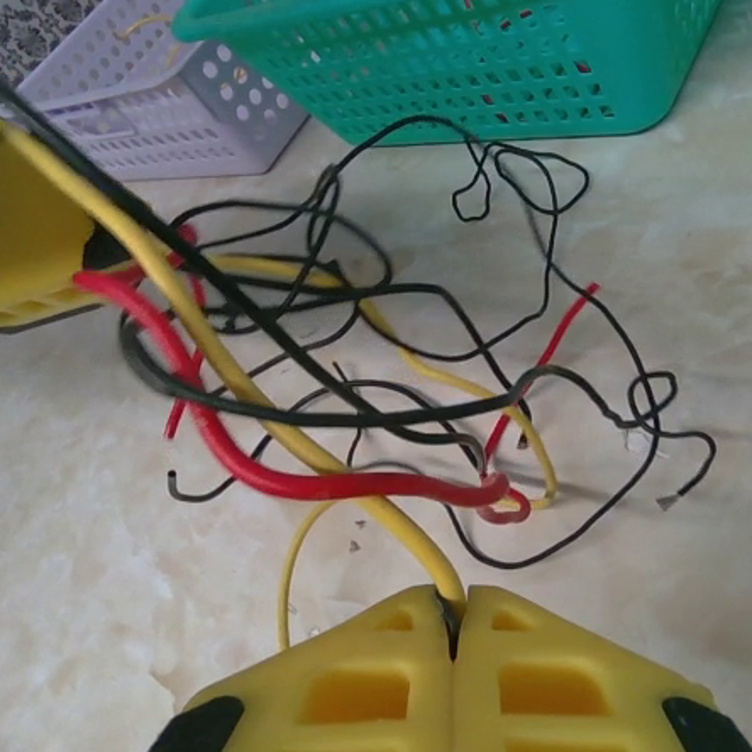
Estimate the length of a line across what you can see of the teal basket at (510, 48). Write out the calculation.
True span ≈ 21.4 cm
Edge pixels: (234, 50), (696, 50)
Span in the image = 696 - 234 = 462 px
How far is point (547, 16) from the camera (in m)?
0.23
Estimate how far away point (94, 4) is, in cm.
73.1
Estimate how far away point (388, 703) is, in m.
0.07
